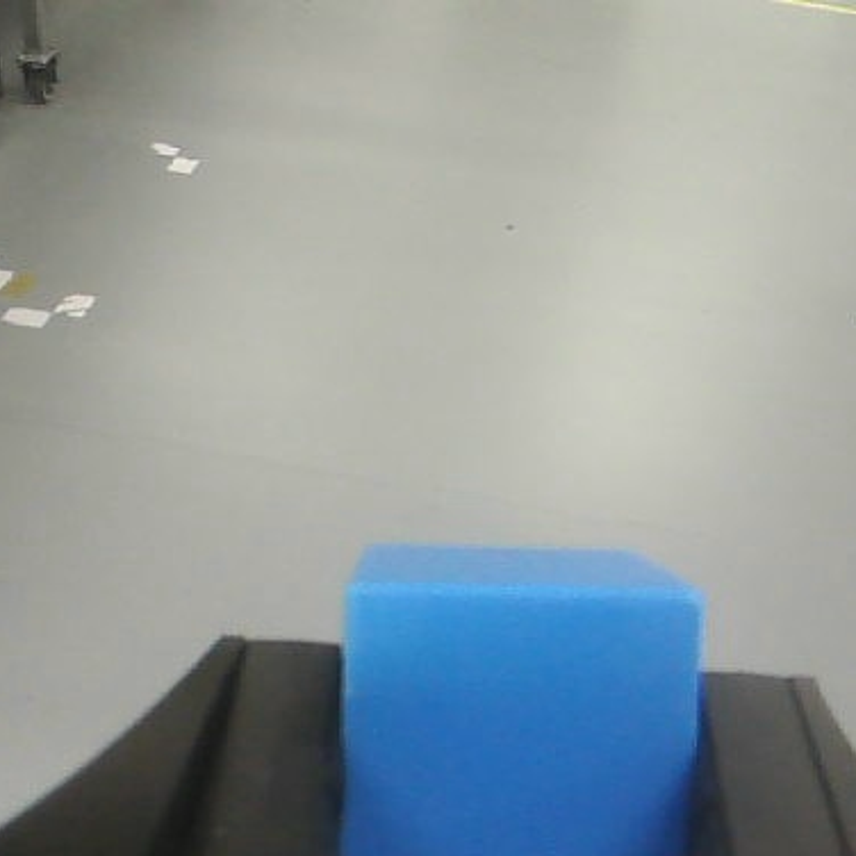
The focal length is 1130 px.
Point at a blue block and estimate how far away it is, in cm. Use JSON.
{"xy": [522, 700], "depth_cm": 11.1}
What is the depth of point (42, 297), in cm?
185.0
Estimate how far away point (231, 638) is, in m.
0.12
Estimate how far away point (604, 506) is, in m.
1.63
